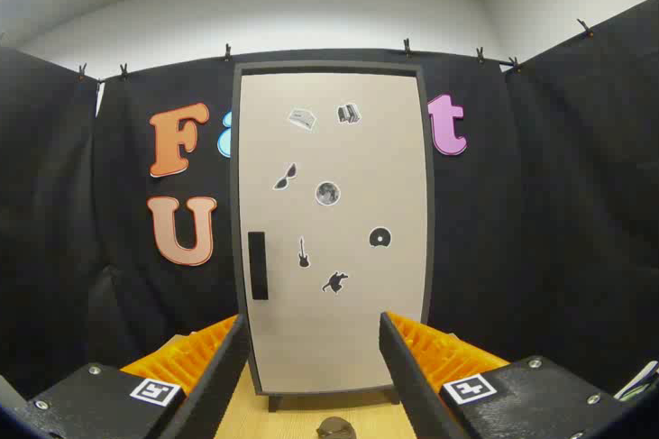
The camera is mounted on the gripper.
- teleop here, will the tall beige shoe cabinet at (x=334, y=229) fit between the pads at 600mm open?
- yes
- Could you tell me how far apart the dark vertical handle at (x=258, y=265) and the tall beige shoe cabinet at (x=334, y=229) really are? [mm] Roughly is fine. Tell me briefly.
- I'd say 152mm.
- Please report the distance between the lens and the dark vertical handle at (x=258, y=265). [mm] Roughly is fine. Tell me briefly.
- Approximately 500mm.
